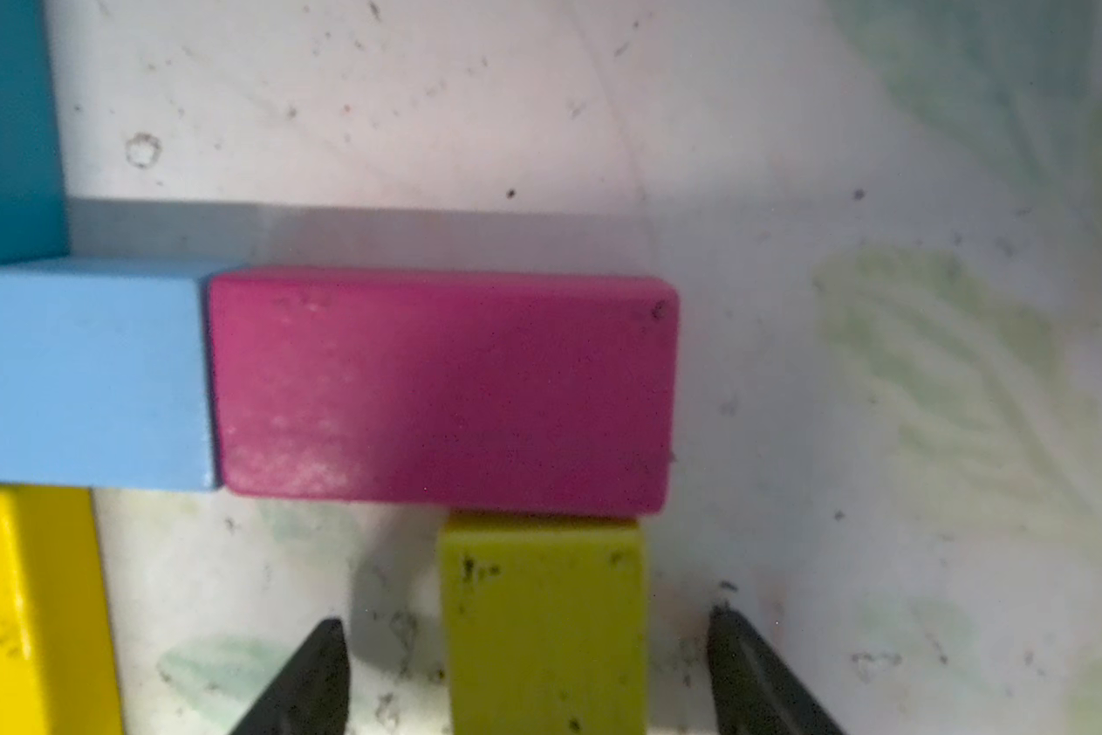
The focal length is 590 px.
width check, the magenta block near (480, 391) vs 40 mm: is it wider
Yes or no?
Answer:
no
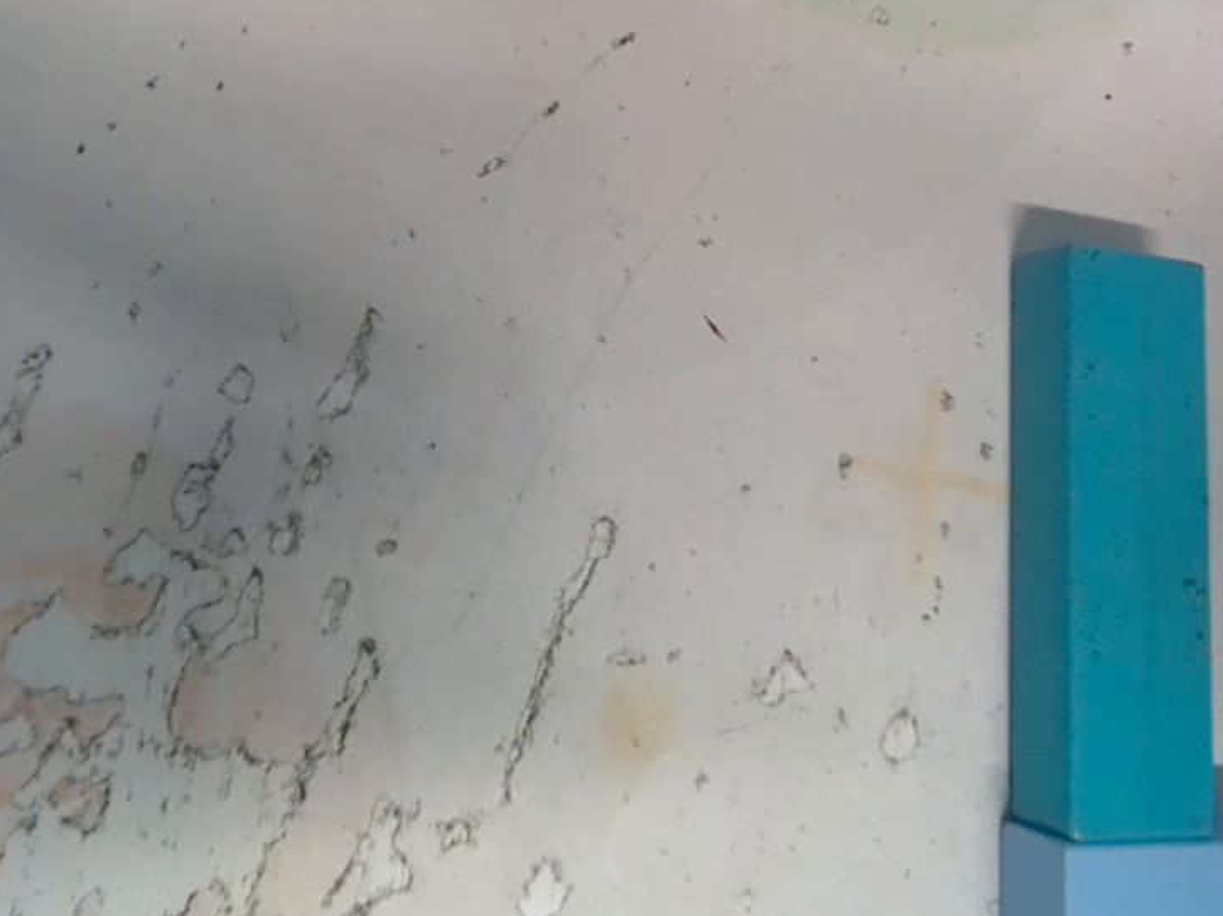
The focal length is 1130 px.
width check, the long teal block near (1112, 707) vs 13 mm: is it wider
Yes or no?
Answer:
yes
